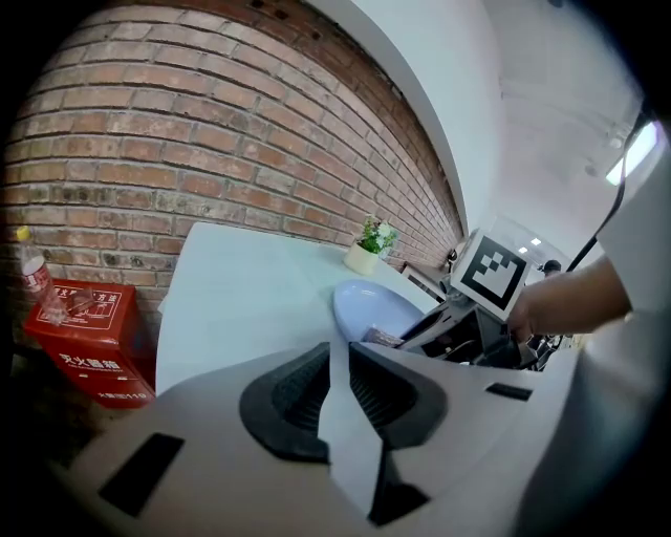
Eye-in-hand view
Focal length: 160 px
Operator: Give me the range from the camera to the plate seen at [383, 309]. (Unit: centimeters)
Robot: Around 34 cm.
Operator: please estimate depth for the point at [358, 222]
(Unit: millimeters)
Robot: Depth: 683 mm.
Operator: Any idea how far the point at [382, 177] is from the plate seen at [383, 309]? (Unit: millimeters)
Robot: approx 566 mm
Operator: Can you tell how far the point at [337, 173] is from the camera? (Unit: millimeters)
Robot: Depth: 497 mm.
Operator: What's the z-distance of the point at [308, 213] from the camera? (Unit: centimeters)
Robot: Close to 52 cm.
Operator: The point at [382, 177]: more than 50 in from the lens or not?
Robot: no
